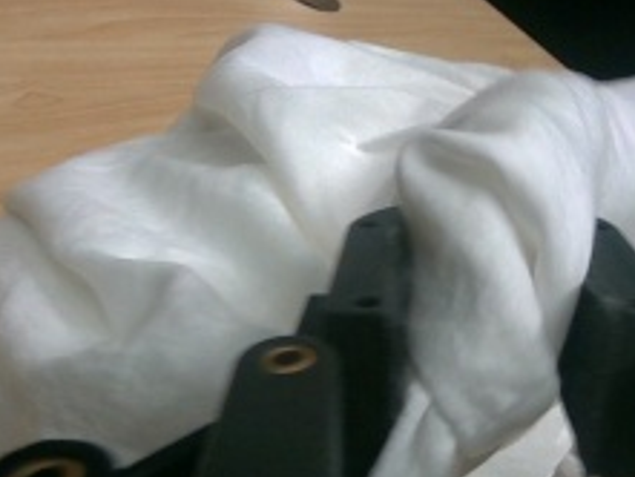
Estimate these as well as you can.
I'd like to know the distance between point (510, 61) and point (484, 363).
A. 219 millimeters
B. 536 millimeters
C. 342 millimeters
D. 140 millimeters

B

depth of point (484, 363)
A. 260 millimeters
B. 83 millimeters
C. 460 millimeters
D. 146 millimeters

B

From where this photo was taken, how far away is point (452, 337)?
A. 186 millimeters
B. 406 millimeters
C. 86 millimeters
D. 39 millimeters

C

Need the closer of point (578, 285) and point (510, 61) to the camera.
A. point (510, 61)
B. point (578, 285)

B

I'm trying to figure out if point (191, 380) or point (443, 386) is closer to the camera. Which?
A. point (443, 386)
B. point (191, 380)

A

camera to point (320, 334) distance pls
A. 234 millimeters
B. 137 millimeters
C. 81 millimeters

C

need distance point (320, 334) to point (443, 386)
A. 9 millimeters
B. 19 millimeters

B

